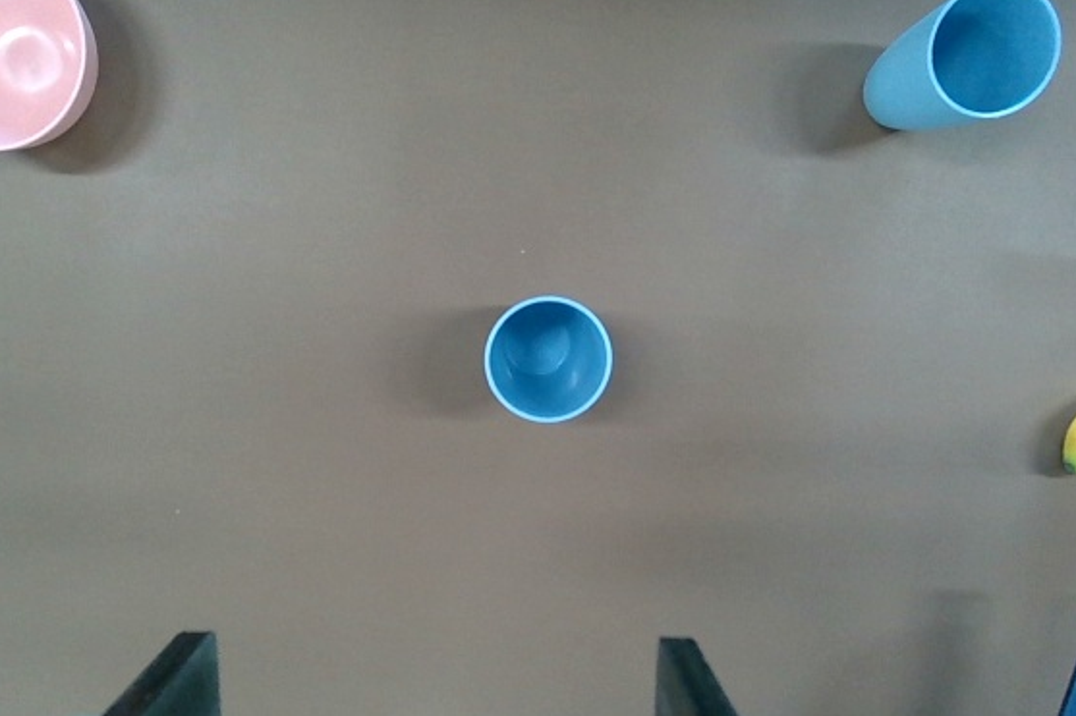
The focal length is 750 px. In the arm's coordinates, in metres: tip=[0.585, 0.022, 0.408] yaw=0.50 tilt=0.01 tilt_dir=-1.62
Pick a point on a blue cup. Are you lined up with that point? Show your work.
Blue cup: at (547, 350)
Going straight down, the gripper lands at: (476, 395)
Gap right in the picture ≈ 0.054 m
Gap up in the picture ≈ 0.034 m
Picture right, in the arm's axes = (cos(yaw), sin(yaw)) = (cos(0.50), sin(0.50)) = (0.878, 0.479)
Picture up, in the arm's axes = (-sin(yaw), cos(yaw)) = (-0.479, 0.878)
Move = gap right * picture right + gap up * picture up = 0.054 * (0.878, 0.479) + 0.034 * (-0.479, 0.878) = (0.031, 0.056) m
New position = tip + move = (0.585, 0.022) + (0.031, 0.056) = (0.616, 0.078) m
Distance to move = sqrt(0.031^2 + 0.056^2) = 0.064 m
Lined up (within 0.02 m)? 0.064 >= 0.02, so no
